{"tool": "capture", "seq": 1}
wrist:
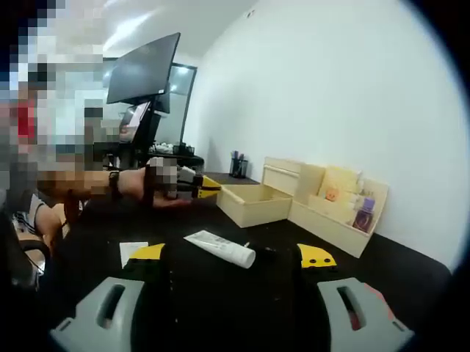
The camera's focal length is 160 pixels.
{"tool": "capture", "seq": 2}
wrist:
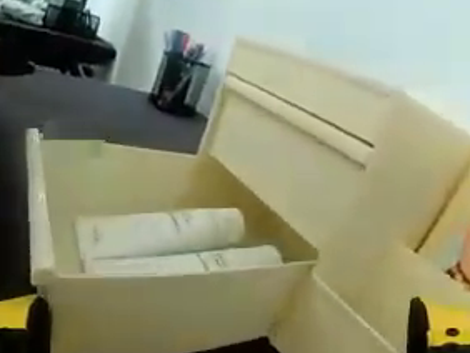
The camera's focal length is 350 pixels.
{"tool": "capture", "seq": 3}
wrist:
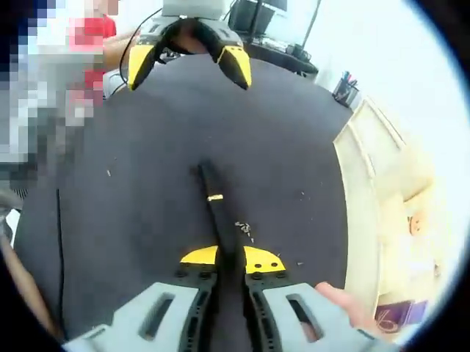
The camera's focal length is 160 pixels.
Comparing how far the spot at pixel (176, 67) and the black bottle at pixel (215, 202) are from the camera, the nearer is the black bottle at pixel (215, 202).
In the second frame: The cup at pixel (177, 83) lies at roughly 59.4 cm from the camera.
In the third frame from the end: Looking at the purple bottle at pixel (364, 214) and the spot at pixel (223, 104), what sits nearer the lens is the purple bottle at pixel (364, 214).
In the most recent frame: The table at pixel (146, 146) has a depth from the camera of 16.9 cm.
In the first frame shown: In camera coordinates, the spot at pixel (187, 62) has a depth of 208.2 cm.
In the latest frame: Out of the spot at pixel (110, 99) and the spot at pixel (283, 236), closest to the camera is the spot at pixel (283, 236).
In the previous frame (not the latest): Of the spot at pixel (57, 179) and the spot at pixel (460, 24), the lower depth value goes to the spot at pixel (57, 179).
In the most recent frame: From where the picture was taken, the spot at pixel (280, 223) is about 14.8 cm away.
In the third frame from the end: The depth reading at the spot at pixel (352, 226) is 24.8 cm.
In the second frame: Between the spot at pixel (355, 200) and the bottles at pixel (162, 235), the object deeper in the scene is the bottles at pixel (162, 235).
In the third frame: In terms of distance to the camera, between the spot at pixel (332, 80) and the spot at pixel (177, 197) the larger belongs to the spot at pixel (332, 80).
